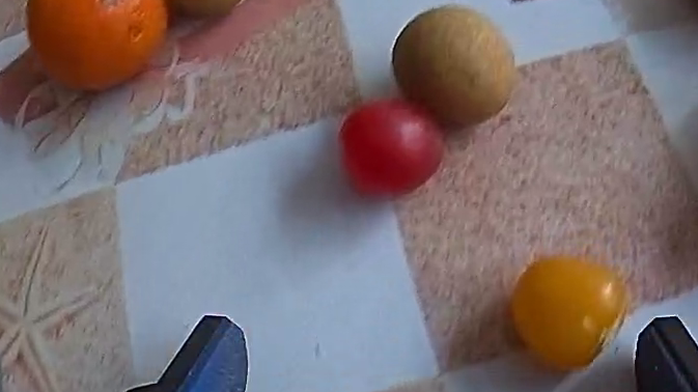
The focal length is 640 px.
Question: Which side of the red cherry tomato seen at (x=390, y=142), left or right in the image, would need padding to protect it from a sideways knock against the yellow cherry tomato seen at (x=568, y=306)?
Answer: right

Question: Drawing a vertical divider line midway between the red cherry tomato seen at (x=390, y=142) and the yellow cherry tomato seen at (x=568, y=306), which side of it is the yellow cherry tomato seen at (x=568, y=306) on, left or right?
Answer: right

